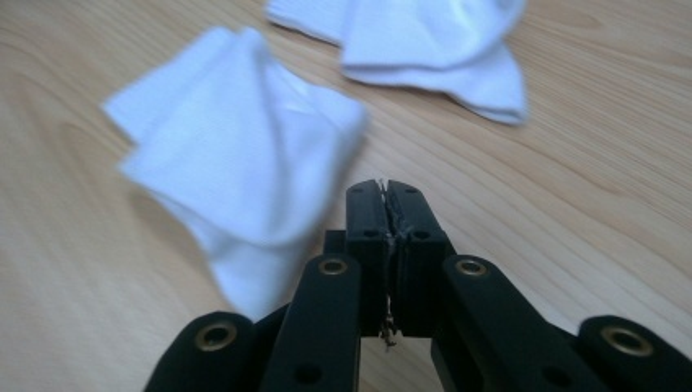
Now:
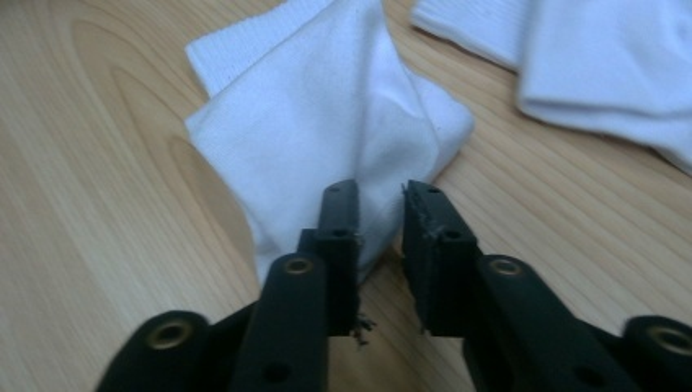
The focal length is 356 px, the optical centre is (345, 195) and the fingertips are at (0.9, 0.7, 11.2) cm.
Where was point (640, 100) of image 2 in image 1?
[428, 58]
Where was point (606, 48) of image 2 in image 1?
[405, 22]
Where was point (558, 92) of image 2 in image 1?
[366, 57]
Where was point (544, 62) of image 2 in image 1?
[356, 36]
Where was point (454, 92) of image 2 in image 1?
[297, 68]
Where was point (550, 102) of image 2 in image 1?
[364, 66]
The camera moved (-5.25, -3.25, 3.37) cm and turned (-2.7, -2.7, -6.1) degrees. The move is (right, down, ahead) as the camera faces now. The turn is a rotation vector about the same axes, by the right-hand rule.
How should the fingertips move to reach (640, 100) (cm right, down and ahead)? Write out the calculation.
Match in image 1: (428, 58)
Lens distortion: small
Without the rotation = (428, 58) rotated by (2.7, 2.7, 6.1) degrees = (463, 47)
Parallax in x = 463 − 640 = -177 px
Pixels from centre = 463 − 345 = 118 px
Depth = (focal length × move right − pixels from centre × move ahead) ÷ parallax = (356 × (-5.25) − 118 × 3.37) ÷ (-177) = (-1869 − 397.66) ÷ (-177) = -2266.66 ÷ (-177) = 12.8 cm
Right of the camera = (x − centre x) × depth ÷ focal length = (640 − 345) × 12.8 ÷ 356 = 10.6 cm
Down from the camera = (y − centre y) × depth ÷ focal length = (100 − 195) × 12.8 ÷ 356 = -3.4 cm
From the fingertips = (right, down, depth) − fingertips = (10.6, -3.4, 12.8) − (0.9, 0.7, 11.2) = (9.7, -4.1, 1.6) cm
Between the fingers? no
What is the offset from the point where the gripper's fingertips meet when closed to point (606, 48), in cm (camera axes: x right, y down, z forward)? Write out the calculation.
Match in image 1: (405, 22)
Lens distortion: small
Without the rotation = (405, 22) rotated by (2.7, 2.7, 6.1) degrees = (444, 7)
Parallax in x = 444 − 606 = -162 px
Pixels from centre = 444 − 345 = 99 px
Depth = (focal length × move right − pixels from centre × move ahead) ÷ parallax = (356 × (-5.25) − 99 × 3.37) ÷ (-162) = (-1869 − 333.63) ÷ (-162) = -2202.63 ÷ (-162) = 13.6 cm
Right of the camera ≈ 10.1 cm
Down from the camera ≈ -5.7 cm
From the fingertips = (right, down, depth) − fingertips = (10.1, -5.7, 13.6) − (0.9, 0.7, 11.2) = (9.2, -6.4, 2.4) cm
Between the fingers? no
